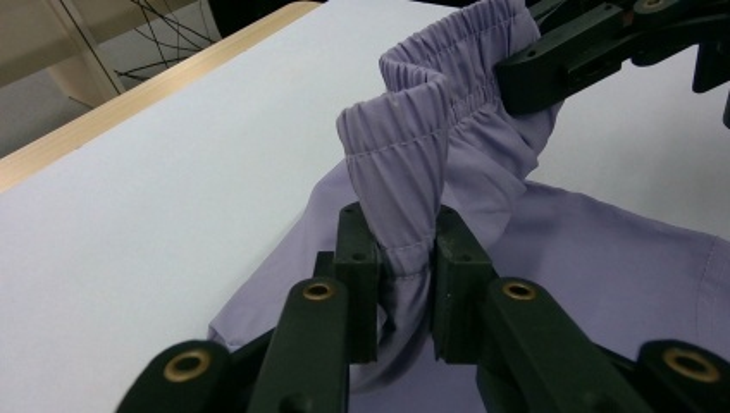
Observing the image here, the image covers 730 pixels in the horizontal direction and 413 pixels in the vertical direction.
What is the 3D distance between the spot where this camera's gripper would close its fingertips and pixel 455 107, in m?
0.046

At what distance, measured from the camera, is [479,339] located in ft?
0.255

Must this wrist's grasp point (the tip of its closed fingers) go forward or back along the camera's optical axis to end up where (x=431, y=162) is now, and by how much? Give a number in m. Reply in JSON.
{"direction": "back", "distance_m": 0.032}

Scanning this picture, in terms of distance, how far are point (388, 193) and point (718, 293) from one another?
0.206 metres

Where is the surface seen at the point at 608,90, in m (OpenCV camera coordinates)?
(0.211, -0.101, 0.319)

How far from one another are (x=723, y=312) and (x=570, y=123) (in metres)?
0.164

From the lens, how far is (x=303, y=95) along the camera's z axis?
35.6 cm

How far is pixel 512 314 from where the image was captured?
0.206 ft

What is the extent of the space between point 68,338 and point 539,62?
10.38 inches

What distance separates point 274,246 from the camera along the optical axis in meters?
0.235

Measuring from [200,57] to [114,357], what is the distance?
406 millimetres

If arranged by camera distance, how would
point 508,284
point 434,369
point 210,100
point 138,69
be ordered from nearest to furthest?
point 508,284
point 434,369
point 210,100
point 138,69

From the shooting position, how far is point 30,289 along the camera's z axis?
227 mm

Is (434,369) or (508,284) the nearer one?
(508,284)

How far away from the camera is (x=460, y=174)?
4.87 inches

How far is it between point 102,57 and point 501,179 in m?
1.746

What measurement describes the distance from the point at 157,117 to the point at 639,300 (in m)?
0.394

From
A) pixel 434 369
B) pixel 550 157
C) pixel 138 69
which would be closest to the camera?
pixel 434 369

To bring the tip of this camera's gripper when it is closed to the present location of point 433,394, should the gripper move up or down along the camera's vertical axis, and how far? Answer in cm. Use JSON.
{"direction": "down", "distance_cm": 7.7}

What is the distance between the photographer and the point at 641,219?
214 mm

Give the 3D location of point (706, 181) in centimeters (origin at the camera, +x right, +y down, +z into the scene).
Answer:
(22.2, -1.7, 24.0)

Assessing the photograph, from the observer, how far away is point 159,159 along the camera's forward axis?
1.007 ft

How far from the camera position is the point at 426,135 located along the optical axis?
0.079m

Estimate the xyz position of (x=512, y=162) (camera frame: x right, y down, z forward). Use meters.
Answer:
(0.053, -0.016, 0.133)

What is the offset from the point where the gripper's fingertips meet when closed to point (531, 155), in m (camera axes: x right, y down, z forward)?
(0.051, -0.026, 0.022)

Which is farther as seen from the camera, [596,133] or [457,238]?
[596,133]
